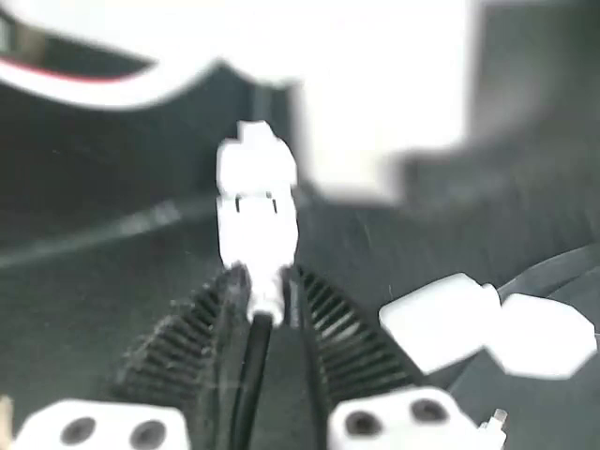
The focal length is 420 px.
[request] Depth estimate for the spot at pixel (31, 255), please.
[reply] Roughly 7.3 inches
[request] Of the spot at pixel (206, 96) and the spot at pixel (477, 232), which is a longer way from the camera?
[reply] The spot at pixel (477, 232)
[request] What is the depth value of the spot at pixel (166, 88)?
[reply] Roughly 6.5 inches
[request] Work out how far the spot at pixel (318, 146) is from the camera's viewpoint.
[reply] Roughly 7.1 inches
[request] So how far away from us is the spot at pixel (139, 92) in this picture?
[reply] Roughly 6.5 inches
[request] How far is the spot at pixel (412, 334) from where the picture was taken?
[reply] Roughly 7.9 inches
[request] Between the spot at pixel (206, 96) and the spot at pixel (477, 232), how far is it?
[reply] Roughly 5.5 inches
